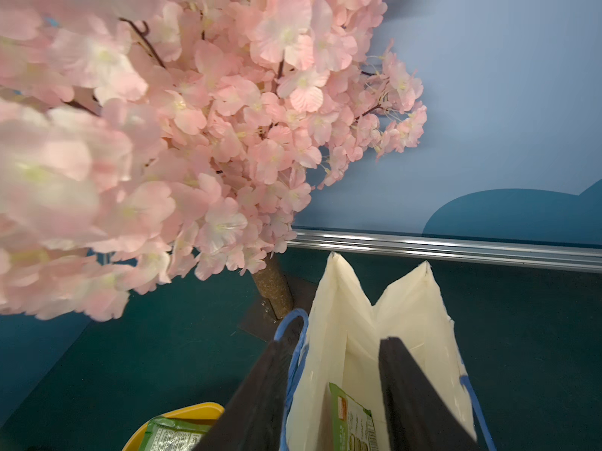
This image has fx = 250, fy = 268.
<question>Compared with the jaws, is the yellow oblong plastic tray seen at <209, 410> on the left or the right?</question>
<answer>The yellow oblong plastic tray seen at <209, 410>? left.</answer>
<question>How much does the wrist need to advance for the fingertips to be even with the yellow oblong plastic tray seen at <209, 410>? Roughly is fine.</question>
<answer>0.16 m ahead.</answer>
